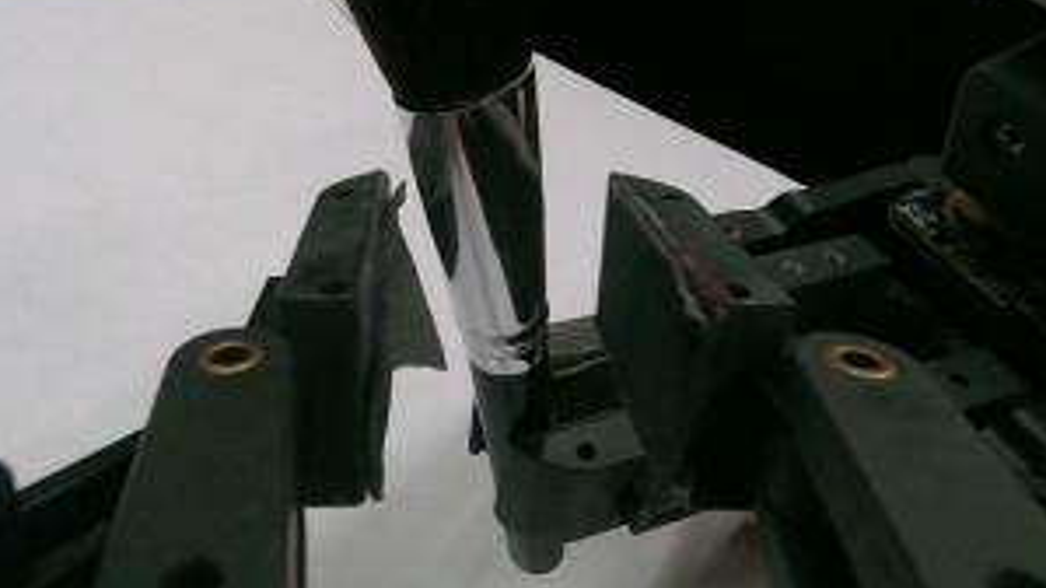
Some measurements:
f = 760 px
Ignore everything else; how wide is the silver ferrule? Reply in plain English.
I'd estimate 0.013 m.
